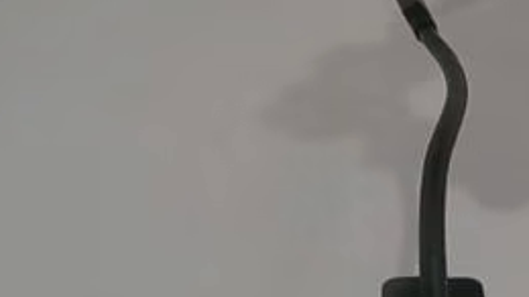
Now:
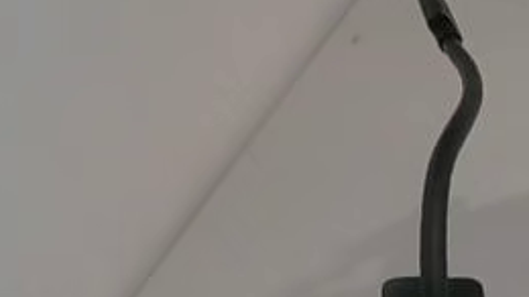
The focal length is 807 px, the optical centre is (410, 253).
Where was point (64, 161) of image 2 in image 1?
out of view
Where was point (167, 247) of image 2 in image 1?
out of view
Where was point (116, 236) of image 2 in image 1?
out of view
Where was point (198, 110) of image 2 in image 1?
out of view
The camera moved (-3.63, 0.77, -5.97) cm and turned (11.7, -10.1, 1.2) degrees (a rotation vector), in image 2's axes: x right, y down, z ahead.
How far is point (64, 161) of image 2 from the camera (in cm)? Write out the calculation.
Same point in image 1: out of view, so can't triangulate
Depth by eye: about 48.6 cm
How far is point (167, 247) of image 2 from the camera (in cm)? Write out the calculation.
Same point in image 1: out of view, so can't triangulate
Depth by eye: about 54.9 cm
